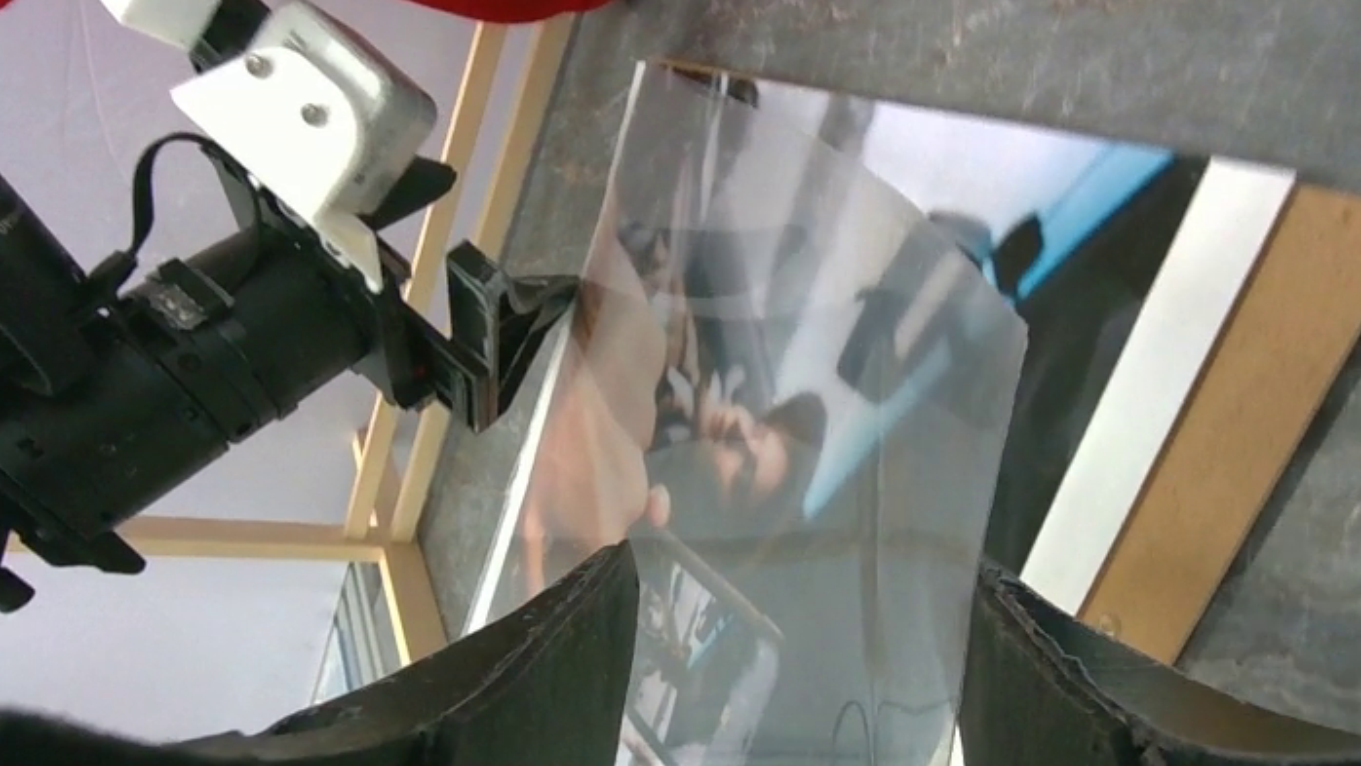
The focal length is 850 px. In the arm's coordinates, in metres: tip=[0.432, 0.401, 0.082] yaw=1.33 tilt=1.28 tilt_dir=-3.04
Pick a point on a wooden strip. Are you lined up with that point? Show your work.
Wooden strip: at (1342, 238)
Going straight down, the gripper lands at: (1003, 584)
Offset right in the image ≈ 0.076 m
Offset up in the image ≈ 0.054 m
Image right, in the arm's axes = (cos(yaw), sin(yaw)) = (cos(1.33), sin(1.33)) = (0.238, 0.971)
Image up, in the arm's axes = (-sin(yaw), cos(yaw)) = (-0.971, 0.238)
Move = offset right · image right + offset up · image up = 0.076 · (0.238, 0.971) + 0.054 · (-0.971, 0.238) = (-0.034, 0.087) m
New position = tip + move = (0.432, 0.401) + (-0.034, 0.087) = (0.398, 0.488) m
Length of the move = √((-0.034)² + 0.087²) = 0.093 m
Lined up (within 0.02 m)? 0.093 ≥ 0.02, so no
